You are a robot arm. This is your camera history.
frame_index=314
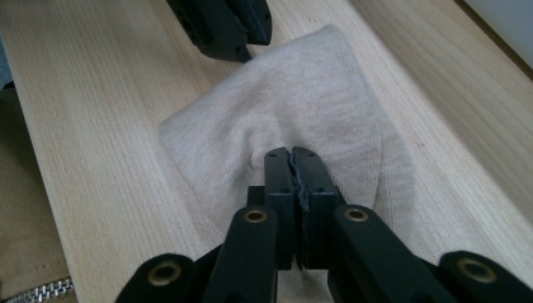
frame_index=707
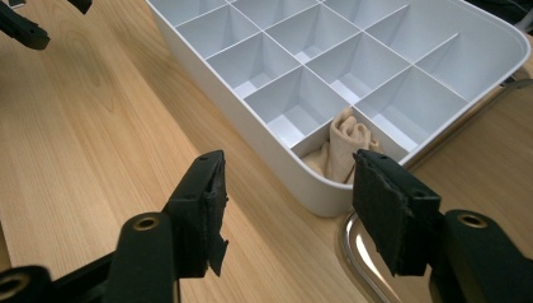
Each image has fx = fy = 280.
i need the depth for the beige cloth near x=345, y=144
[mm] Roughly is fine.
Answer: 194
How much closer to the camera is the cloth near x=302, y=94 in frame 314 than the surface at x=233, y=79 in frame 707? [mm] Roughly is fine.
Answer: 210
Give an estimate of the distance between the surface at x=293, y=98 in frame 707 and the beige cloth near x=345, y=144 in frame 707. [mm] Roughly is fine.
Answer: 105
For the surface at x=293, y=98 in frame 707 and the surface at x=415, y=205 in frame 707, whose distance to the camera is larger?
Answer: surface at x=293, y=98 in frame 707
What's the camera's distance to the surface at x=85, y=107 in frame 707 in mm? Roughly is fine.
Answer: 307
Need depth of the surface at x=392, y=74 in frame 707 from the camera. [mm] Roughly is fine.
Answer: 274
